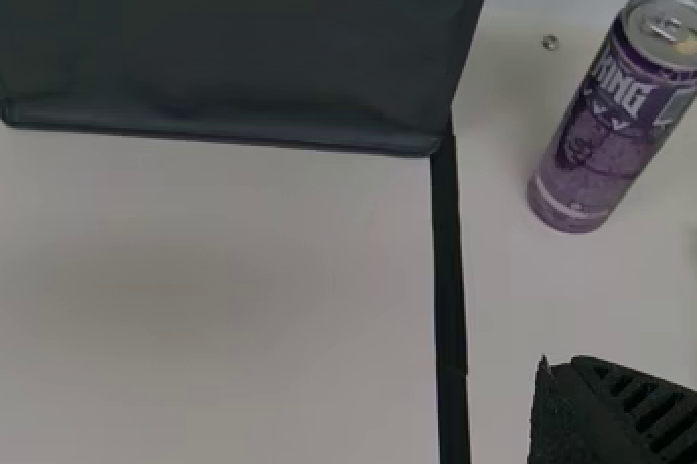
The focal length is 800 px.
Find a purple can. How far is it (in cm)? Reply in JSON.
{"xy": [661, 53], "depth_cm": 39.5}
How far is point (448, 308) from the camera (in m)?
0.494
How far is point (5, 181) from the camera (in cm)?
51.0
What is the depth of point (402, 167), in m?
0.536
